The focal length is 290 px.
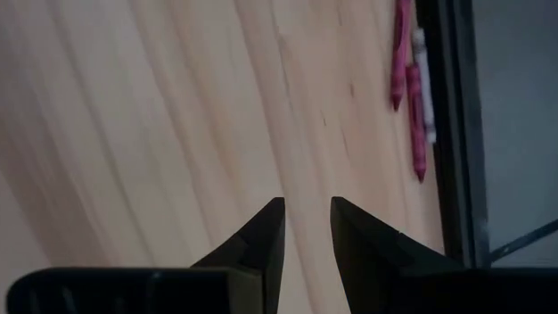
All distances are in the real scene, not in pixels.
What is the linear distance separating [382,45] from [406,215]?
135mm

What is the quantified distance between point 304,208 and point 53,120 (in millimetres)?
158

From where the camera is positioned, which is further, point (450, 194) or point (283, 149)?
point (450, 194)

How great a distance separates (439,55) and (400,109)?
4.5 centimetres

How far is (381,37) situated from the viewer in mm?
205

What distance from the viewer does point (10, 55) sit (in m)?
0.144

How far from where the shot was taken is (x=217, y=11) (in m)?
0.170

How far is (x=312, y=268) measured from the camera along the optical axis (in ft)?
0.708

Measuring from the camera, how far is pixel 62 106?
0.505 ft

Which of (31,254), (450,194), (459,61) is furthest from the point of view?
(450,194)

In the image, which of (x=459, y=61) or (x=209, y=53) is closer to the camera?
(x=209, y=53)

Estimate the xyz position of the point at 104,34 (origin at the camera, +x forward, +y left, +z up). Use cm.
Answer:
(15.5, 9.3, 6.6)

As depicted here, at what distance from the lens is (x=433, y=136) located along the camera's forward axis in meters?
0.222

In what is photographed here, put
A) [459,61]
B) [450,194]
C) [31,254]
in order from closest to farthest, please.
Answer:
[31,254] < [459,61] < [450,194]

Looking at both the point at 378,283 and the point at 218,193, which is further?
the point at 218,193

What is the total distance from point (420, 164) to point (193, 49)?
18.5 centimetres

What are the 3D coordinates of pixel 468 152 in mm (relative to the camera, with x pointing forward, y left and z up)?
(220, -146, 3)

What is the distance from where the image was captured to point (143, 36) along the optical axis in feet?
0.526

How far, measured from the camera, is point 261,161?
0.629 feet

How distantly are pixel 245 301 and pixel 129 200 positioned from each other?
0.151 m

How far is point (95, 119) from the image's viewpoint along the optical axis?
160mm

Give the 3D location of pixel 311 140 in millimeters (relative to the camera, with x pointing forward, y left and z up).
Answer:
(200, -23, 11)

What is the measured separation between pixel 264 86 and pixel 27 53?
124 mm
